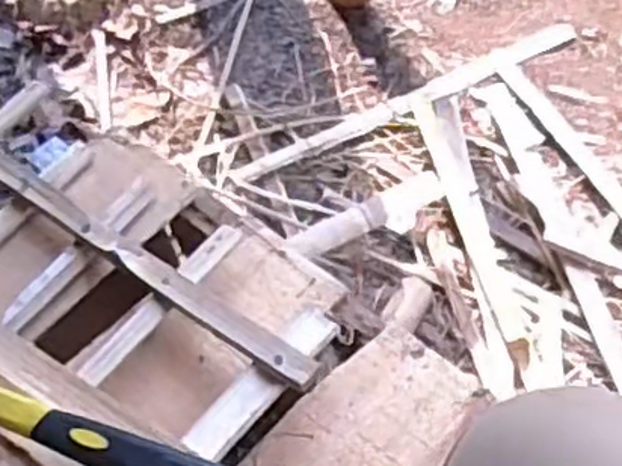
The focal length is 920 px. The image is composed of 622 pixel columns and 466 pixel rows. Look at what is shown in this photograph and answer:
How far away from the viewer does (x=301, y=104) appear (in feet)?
3.721

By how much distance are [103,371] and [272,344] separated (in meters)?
0.099

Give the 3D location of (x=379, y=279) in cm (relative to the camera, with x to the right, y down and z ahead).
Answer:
(7.3, 4.9, 97.5)

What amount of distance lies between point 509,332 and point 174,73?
0.547 metres

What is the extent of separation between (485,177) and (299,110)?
24.0cm

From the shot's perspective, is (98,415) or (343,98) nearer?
(98,415)

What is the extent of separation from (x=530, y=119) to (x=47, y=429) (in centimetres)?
76.6

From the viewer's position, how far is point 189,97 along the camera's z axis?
1142mm

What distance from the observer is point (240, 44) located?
118.2 cm

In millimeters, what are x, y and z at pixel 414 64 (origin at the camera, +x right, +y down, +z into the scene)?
(131, -215, 1169)

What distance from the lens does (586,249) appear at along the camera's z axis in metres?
0.970

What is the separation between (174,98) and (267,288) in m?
0.618

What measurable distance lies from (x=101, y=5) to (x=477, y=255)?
0.631 m

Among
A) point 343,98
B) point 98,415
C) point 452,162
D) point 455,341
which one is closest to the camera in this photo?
point 98,415

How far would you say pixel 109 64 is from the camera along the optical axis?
3.884ft

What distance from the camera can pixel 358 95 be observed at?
114.0 cm

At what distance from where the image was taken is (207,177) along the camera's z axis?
1071mm

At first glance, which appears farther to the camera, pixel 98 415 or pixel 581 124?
pixel 581 124

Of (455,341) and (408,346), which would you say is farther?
(455,341)

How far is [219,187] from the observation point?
1.057 meters

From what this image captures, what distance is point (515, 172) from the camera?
1028 mm

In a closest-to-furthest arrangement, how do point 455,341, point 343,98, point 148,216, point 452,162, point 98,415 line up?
point 98,415 → point 148,216 → point 455,341 → point 452,162 → point 343,98

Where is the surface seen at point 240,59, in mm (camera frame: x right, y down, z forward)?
(-89, -221, 1174)
